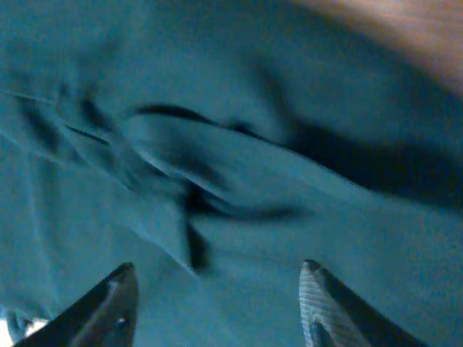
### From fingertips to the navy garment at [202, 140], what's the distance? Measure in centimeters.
10.8 cm.

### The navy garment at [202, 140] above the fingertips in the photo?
Yes.

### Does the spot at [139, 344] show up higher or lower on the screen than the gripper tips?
Lower.

